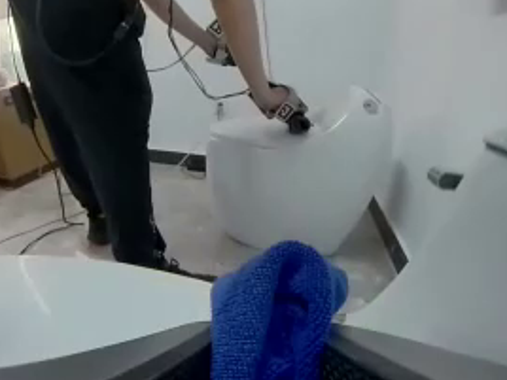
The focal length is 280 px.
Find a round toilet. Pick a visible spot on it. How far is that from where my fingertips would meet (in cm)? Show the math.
Where the fingertips would meet: pixel (254, 310), depth ≈ 10.7 cm
Round toilet: pixel (280, 188), depth ≈ 91.3 cm
Ahead = object depth − fingertip depth = 91.3 − 10.7 = 80.6 cm
Right of the fingertips ≈ 3.6 cm
Down from the fingertips ≈ -1.7 cm
Distance = √(ahead² + right² + down²) = √(80.6² + 3.6² + (-1.7)²) = 80.7 cm
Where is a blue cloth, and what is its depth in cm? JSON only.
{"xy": [280, 365], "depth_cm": 8.0}
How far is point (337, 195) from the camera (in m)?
0.898
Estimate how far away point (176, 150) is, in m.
1.827
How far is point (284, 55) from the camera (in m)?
1.522
